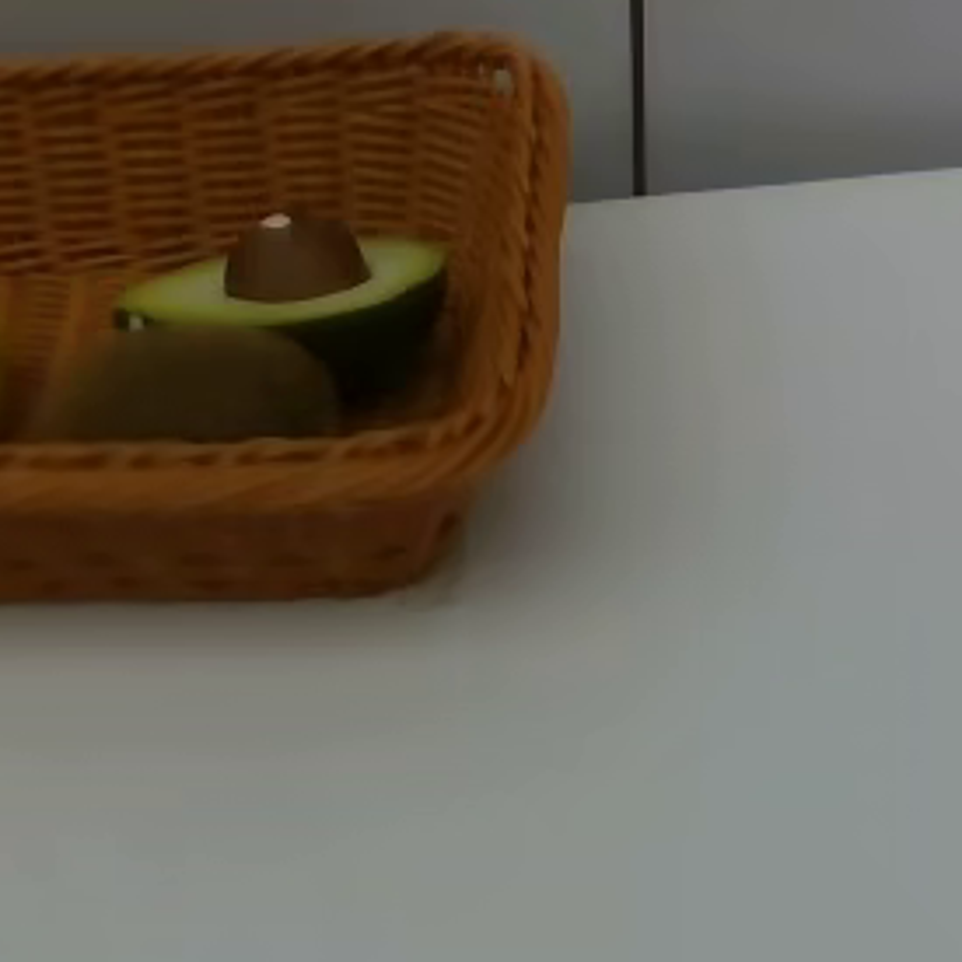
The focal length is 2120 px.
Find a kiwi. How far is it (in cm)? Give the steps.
Location: (169, 379)
Endpoints: (50, 386), (334, 386)
Apparent size = 334 - 50 = 284 px
True size ≈ 7.6 cm
Distance = focal length · true size / apparent size = 2120 · 7.6 / 284 = 56.7 cm
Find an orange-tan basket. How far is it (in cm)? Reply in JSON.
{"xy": [61, 183], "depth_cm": 67.4}
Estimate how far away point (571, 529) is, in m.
0.574
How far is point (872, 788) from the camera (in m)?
0.499
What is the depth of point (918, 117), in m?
0.697
